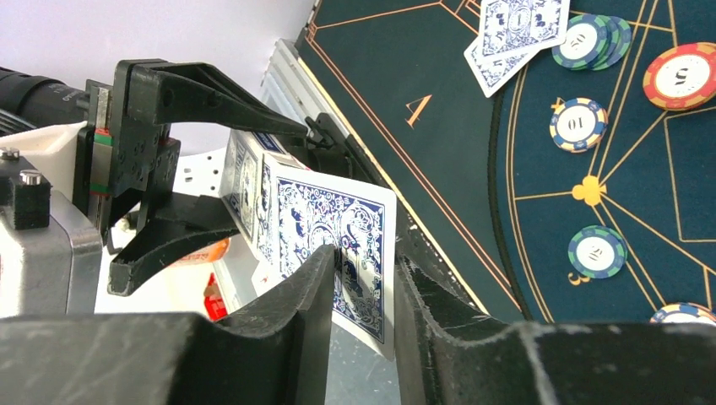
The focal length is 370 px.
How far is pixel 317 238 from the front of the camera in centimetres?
15.6

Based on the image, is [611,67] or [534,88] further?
[534,88]

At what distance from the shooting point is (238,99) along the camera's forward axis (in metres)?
0.22

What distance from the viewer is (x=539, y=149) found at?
0.33m

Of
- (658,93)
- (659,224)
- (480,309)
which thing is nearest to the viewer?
(658,93)

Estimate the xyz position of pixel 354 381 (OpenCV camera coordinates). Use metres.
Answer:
(-0.015, 0.256, 0.536)

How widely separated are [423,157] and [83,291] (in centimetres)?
35.3

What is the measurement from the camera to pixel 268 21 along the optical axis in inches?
23.84

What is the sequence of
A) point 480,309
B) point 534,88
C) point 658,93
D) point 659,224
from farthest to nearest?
1. point 480,309
2. point 534,88
3. point 659,224
4. point 658,93

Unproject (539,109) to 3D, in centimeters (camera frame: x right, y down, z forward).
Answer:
(15.5, -8.7, 32.3)

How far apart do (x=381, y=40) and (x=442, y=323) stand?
0.46 metres

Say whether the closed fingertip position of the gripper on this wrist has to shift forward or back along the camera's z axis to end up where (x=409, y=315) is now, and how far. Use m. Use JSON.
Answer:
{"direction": "back", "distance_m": 0.059}

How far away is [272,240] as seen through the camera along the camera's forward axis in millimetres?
192

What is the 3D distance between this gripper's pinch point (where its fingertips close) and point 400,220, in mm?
313

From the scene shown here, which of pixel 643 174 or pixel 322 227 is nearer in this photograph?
pixel 322 227

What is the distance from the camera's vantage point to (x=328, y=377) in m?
0.58

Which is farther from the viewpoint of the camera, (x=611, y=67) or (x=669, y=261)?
(x=611, y=67)

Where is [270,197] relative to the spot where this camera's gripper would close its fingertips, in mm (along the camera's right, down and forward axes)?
(-47, -31, 41)

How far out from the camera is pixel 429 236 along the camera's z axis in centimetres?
42.7

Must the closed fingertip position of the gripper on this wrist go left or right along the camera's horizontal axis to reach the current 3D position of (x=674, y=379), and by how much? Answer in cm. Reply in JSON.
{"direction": "right", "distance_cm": 2.9}

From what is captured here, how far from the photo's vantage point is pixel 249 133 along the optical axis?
0.709ft

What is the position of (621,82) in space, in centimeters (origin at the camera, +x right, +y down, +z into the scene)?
(19.6, -9.6, 27.7)

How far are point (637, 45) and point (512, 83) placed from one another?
0.318 feet

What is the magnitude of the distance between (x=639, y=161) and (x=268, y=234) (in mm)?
272

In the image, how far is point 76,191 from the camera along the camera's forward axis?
158mm

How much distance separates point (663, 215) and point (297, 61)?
0.54 m

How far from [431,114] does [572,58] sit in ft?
0.51
